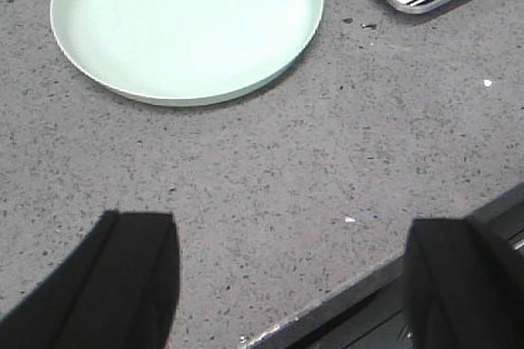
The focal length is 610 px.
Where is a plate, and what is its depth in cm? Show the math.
Pixel: (185, 9)
Edges: (50, 8), (322, 8)
Size in the image = 322 - 50 = 272 px
Real size ≈ 18.0 cm
Depth = focal length * real size / size in the image = 610 * 18.0 / 272 = 40.4 cm
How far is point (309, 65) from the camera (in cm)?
40.7
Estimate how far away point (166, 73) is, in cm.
39.3
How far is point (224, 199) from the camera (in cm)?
34.7
